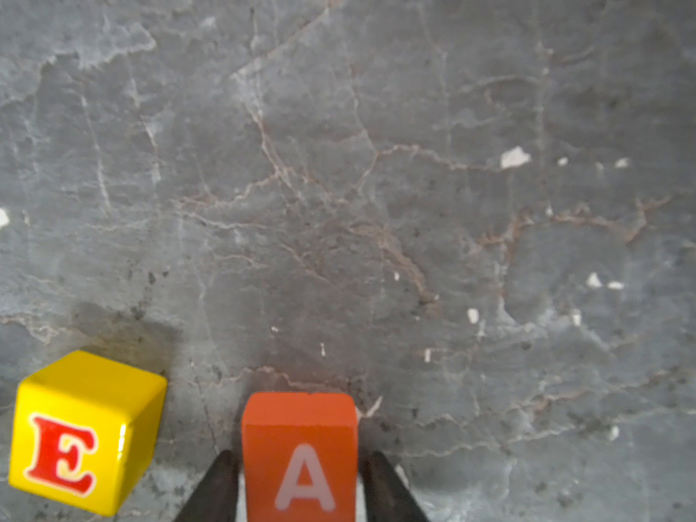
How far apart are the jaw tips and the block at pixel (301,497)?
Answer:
Approx. 1.4cm.
